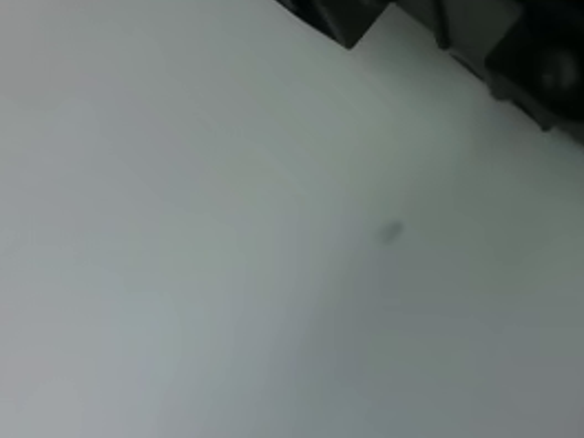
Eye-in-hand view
**Question:** What's the depth to the spot at pixel (129, 310) in centimetres? Format: JSON
**Answer:** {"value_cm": 31.4}

**Question:** What's the depth to the spot at pixel (430, 421) in centimetres? Format: JSON
**Answer:** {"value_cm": 30.4}

**Question:** What's the depth to the spot at pixel (355, 436) in centimetres? Format: JSON
**Answer:** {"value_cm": 30.5}

**Question:** What's the depth to the spot at pixel (45, 197) in centimetres? Format: JSON
**Answer:** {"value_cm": 32.2}

**Question:** What's the depth to the spot at pixel (273, 337) in centimetres? Format: JSON
**Answer:** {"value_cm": 30.9}

**Question:** What's the depth to the spot at pixel (441, 1) in centimetres? Format: JSON
**Answer:** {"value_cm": 26.2}

